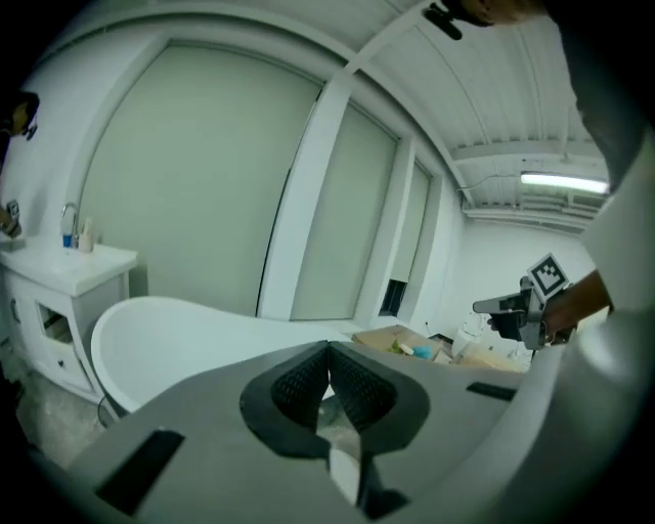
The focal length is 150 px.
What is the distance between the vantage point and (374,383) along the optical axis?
6.4 cm

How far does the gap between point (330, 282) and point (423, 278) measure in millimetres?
1512

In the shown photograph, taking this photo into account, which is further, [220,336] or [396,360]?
[220,336]

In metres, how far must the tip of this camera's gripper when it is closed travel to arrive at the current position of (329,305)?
1.477

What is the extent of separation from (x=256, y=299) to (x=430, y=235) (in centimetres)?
244.4

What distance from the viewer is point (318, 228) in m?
1.309

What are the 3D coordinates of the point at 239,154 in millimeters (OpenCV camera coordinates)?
(-614, -753, 864)

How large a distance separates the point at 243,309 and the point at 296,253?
62.7 cm

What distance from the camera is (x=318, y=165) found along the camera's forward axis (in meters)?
1.096

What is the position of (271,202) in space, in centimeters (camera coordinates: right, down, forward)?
(-41.8, -44.4, 106.8)

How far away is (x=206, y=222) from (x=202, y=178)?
11.81 inches

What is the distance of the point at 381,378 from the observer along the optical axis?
6.1cm

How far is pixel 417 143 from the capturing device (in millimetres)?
1599

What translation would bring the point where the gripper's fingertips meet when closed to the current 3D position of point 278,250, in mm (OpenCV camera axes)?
(-358, -136, 957)

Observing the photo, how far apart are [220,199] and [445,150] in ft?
9.290

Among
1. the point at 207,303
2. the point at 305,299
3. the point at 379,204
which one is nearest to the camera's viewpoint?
the point at 207,303

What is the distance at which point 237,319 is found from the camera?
901mm

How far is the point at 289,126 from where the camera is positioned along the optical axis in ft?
3.179

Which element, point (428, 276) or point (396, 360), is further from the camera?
point (428, 276)

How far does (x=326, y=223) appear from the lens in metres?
1.345

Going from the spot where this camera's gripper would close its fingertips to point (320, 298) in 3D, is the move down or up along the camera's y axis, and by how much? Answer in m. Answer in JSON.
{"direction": "down", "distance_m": 0.299}

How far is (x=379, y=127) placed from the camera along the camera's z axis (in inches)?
57.29

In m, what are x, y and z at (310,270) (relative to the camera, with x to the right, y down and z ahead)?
(-0.154, 0.078, 1.349)

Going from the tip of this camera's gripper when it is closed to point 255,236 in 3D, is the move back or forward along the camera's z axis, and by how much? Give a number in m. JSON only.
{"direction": "forward", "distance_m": 0.956}

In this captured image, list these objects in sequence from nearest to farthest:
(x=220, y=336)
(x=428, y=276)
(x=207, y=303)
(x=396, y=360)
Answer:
(x=396, y=360), (x=220, y=336), (x=207, y=303), (x=428, y=276)

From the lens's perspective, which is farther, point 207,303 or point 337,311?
point 337,311

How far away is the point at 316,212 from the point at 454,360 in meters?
1.712
